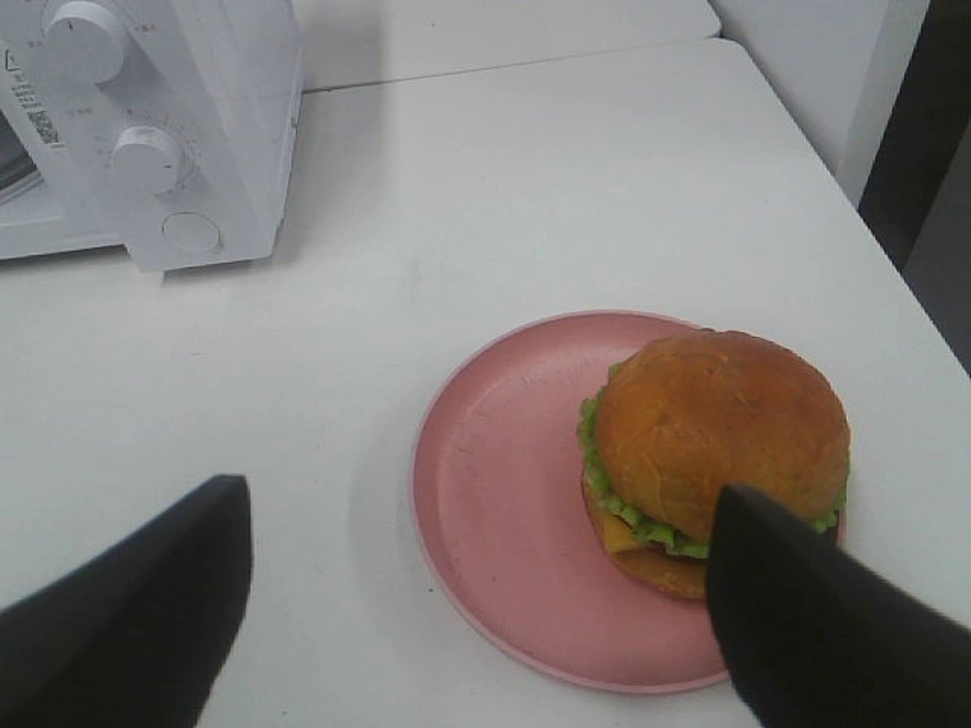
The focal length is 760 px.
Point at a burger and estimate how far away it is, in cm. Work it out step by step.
Pixel: (712, 446)
Edges: (589, 515), (830, 388)
Span in pixels = √((830 − 589)² + (515 − 388)²) = 272 px
Real span ≈ 11.7 cm
Depth = focal length × real span / span in pixels = 760 × 11.7 / 272 = 32.7 cm
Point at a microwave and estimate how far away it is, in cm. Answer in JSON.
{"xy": [167, 129], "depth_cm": 44.9}
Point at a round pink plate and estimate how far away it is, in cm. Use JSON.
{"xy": [507, 501], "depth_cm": 38.7}
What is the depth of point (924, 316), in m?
0.450
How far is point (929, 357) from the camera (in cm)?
43.1
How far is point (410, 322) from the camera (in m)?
0.488
